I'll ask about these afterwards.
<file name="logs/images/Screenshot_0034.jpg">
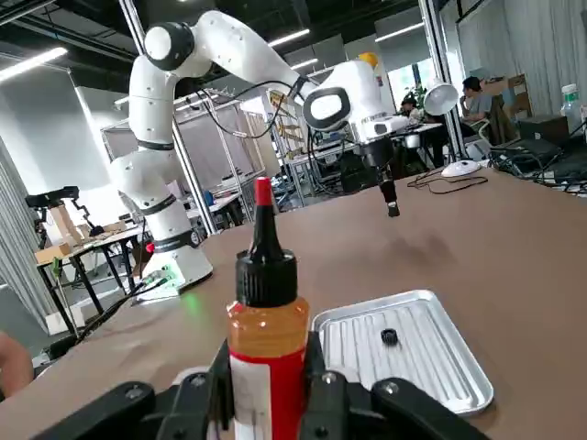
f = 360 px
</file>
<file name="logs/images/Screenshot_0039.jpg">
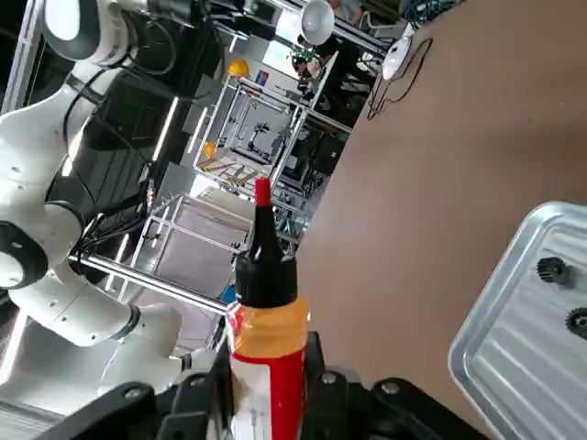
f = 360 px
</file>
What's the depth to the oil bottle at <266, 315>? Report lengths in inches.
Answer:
It's 4.5 in away.
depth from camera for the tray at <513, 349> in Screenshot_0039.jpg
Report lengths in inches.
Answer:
It's roughly 12.3 in from the lens.
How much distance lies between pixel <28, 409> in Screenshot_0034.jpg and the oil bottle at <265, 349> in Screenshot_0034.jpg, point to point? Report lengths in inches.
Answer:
Around 29.1 in.
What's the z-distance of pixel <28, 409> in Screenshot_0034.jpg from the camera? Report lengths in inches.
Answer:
It's 24.4 in away.
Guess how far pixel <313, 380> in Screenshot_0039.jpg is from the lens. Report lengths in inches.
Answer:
Close to 4.4 in.
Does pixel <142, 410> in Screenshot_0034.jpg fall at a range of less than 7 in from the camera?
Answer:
Yep.
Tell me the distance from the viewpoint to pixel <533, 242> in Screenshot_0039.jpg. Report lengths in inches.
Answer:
That's 13.4 in.
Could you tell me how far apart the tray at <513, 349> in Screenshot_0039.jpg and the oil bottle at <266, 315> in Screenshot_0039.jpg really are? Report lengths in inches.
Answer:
They're about 11.7 in apart.
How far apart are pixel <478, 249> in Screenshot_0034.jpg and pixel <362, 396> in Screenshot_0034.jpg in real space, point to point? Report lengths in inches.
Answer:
I get 26.0 in.
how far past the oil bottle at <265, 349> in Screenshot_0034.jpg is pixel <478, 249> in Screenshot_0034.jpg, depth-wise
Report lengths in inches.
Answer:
My estimate is 22.3 in.
